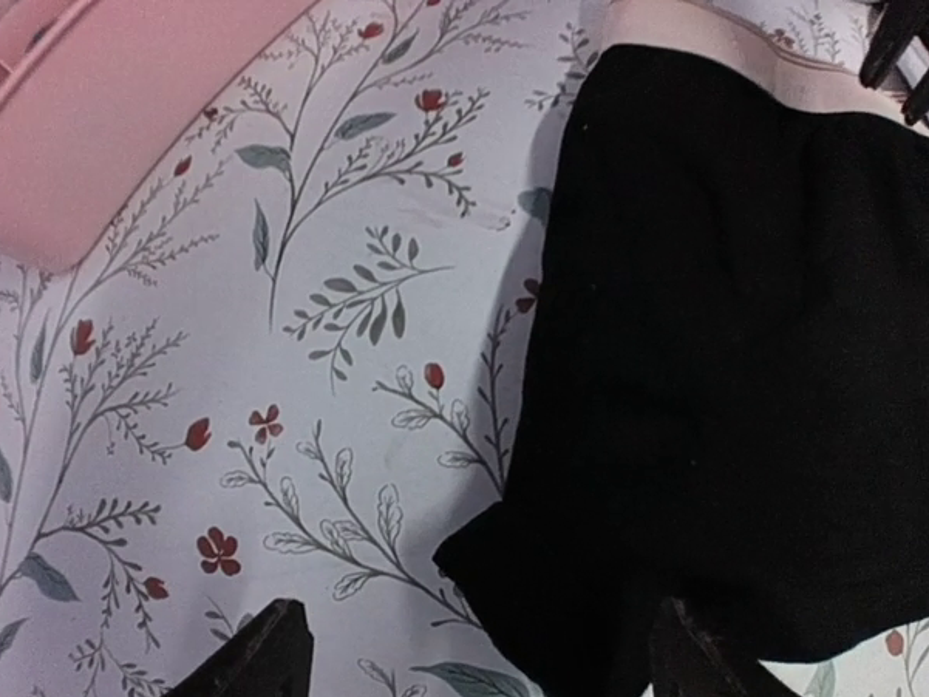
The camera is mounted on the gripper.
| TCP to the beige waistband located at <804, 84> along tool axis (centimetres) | 12.9 |
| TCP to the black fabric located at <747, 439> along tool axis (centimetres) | 4.9 |
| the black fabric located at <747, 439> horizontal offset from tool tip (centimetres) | right by 7.4 |
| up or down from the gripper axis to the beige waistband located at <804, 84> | up |
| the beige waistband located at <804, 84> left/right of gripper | right |
